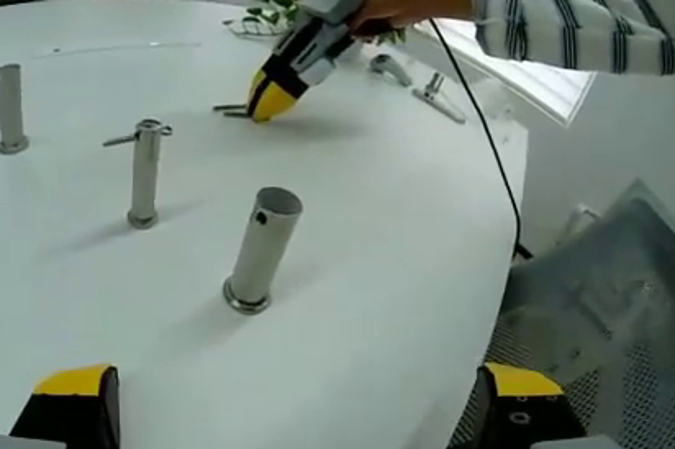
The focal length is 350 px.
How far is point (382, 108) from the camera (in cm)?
56.7
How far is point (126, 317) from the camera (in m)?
0.146
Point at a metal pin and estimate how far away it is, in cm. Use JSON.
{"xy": [277, 208], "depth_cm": 13.9}
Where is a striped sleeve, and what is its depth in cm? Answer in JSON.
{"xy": [551, 12], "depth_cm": 18.4}
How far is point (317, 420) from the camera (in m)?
0.138
